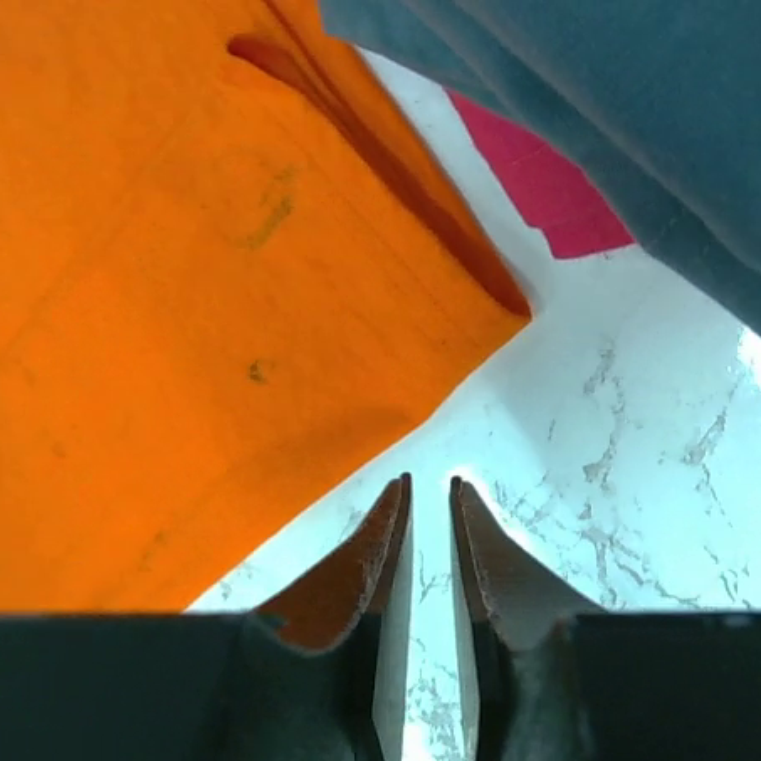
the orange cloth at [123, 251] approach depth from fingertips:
107 mm
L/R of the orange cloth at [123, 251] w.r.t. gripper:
Left
